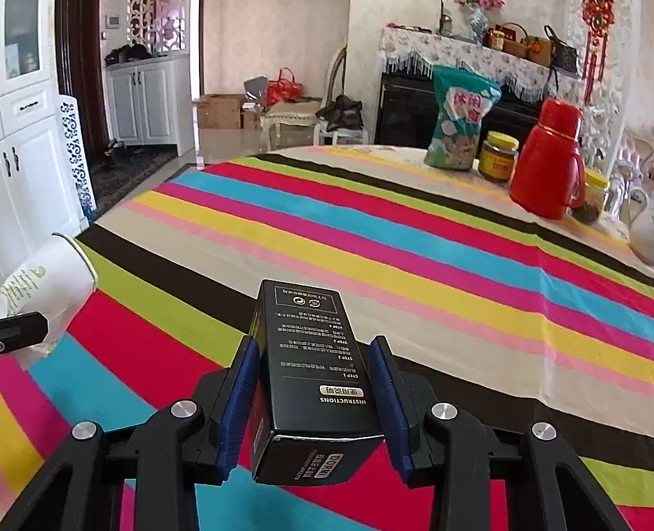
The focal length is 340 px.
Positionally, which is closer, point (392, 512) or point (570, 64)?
point (392, 512)

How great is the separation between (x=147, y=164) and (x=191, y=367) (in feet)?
9.910

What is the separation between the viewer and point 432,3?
6.198ft

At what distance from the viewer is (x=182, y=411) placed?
0.236 feet

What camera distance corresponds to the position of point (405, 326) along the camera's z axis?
1.085 feet

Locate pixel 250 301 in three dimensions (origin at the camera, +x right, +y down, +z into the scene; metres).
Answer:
(-0.078, 0.037, 0.344)

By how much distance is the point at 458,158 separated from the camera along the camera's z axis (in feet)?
2.292

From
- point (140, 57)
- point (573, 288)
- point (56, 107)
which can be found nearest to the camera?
point (573, 288)

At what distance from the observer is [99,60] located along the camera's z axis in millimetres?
2213

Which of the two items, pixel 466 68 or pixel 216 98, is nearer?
pixel 466 68

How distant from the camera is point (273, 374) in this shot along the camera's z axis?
0.105 metres

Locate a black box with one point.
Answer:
(311, 368)

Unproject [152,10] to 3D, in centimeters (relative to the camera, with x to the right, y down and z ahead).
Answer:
(-166.8, -249.8, 226.8)

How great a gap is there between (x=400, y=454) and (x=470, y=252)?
42.9 cm

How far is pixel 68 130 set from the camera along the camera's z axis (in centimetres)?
152.2

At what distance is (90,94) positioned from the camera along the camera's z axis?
2305 mm

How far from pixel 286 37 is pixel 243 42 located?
0.525m

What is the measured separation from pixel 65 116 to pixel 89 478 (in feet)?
7.377
